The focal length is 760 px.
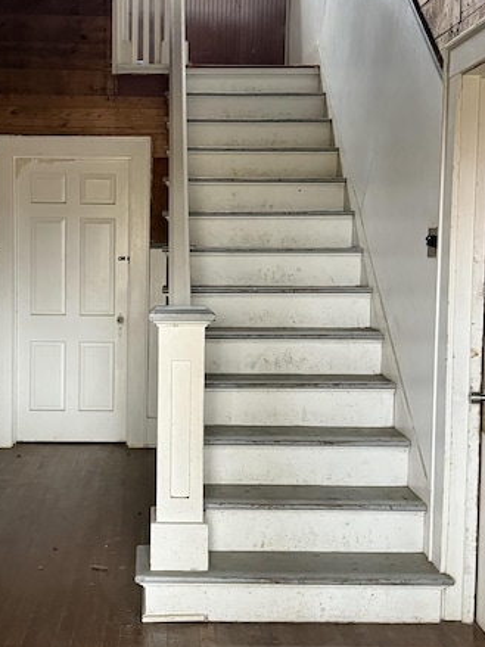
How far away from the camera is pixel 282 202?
4385 mm

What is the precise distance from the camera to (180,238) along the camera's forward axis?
3.15 m

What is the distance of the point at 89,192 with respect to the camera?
5118 millimetres

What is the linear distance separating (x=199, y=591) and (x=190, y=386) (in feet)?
2.45

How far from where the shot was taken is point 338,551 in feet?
10.1

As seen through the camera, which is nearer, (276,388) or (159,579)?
(159,579)

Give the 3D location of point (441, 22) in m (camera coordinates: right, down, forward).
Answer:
(0.74, -1.14, 2.94)

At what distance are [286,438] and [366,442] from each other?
0.33m

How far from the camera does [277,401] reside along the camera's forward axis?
11.2 ft

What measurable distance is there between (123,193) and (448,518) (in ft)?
10.3

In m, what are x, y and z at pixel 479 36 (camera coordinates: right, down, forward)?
(0.77, -0.94, 2.56)

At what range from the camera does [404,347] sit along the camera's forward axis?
11.1 ft

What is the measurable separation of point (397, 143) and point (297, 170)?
1152 mm

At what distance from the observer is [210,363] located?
361 cm

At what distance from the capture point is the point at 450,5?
2.85 meters

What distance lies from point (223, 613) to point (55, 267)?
9.69ft

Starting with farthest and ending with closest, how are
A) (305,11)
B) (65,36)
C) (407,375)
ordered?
(305,11)
(65,36)
(407,375)

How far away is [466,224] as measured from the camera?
2.88 m

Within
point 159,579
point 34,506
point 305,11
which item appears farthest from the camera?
point 305,11

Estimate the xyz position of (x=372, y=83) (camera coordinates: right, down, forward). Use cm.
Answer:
(65, -121, 390)

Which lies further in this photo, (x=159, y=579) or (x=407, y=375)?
(x=407, y=375)

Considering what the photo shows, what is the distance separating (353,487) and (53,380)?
2.59 metres

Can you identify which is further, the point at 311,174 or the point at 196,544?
the point at 311,174
